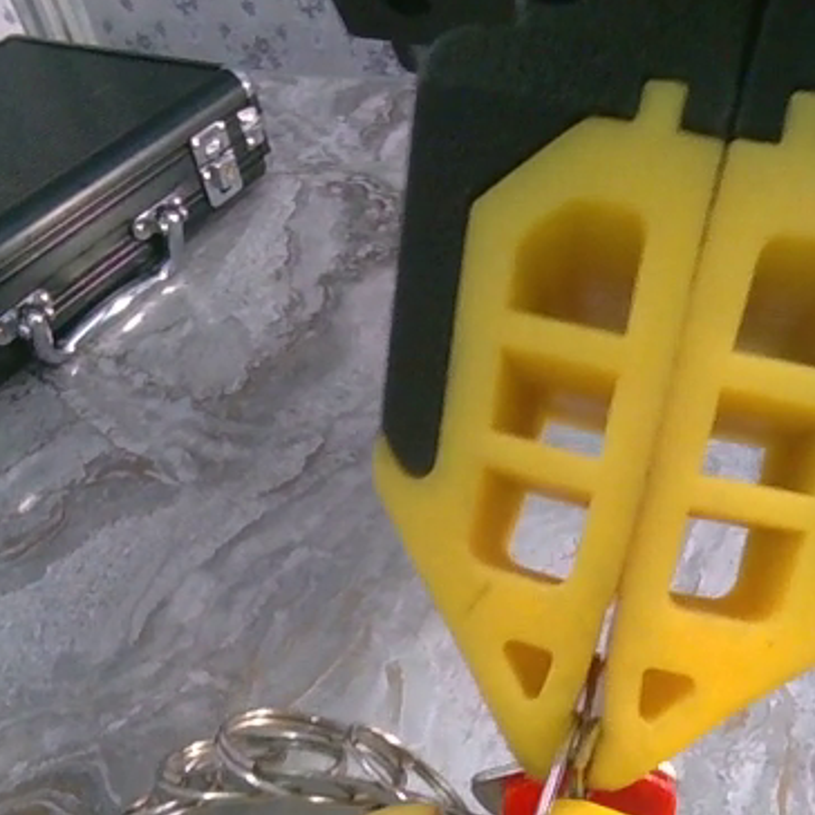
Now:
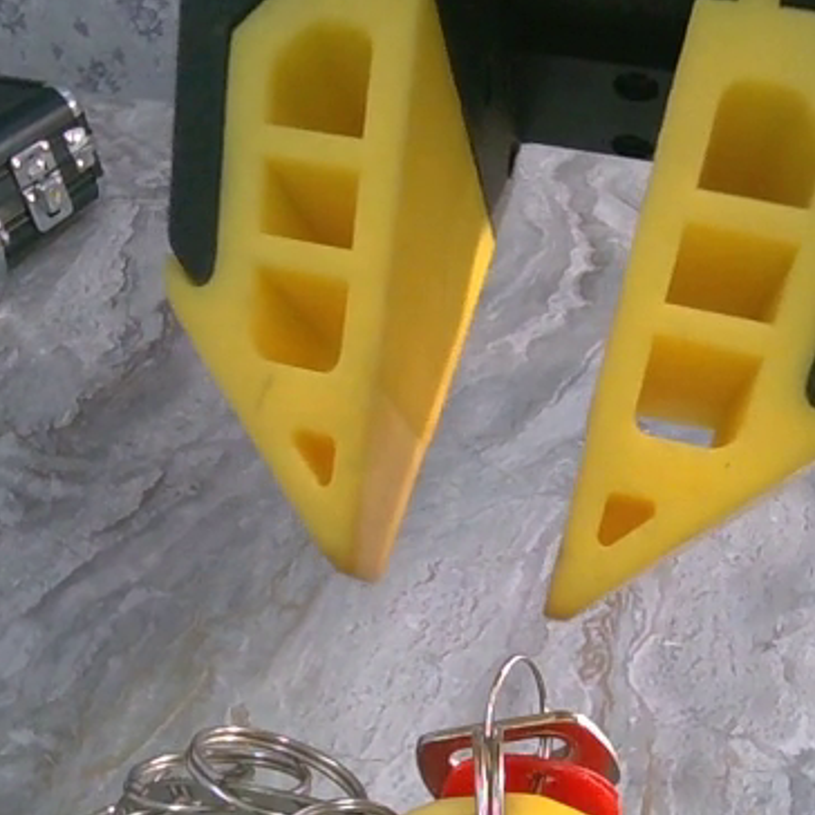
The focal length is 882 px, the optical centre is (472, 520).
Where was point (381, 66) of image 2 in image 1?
moved
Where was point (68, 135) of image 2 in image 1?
[241, 115]
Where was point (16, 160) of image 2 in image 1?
[195, 139]
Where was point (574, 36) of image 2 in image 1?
moved
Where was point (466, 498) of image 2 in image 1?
hidden
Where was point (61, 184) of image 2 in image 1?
[233, 162]
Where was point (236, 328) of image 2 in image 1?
moved
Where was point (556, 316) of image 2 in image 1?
hidden
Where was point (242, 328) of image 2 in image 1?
moved
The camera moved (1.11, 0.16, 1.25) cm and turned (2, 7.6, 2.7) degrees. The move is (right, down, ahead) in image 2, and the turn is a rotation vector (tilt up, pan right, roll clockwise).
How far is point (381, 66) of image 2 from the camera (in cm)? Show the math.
In image 1: it moved, so can't triangulate
Depth ≈ 8.5 cm
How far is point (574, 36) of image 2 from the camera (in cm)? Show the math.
In image 1: it moved, so can't triangulate
Depth ≈ 11.8 cm
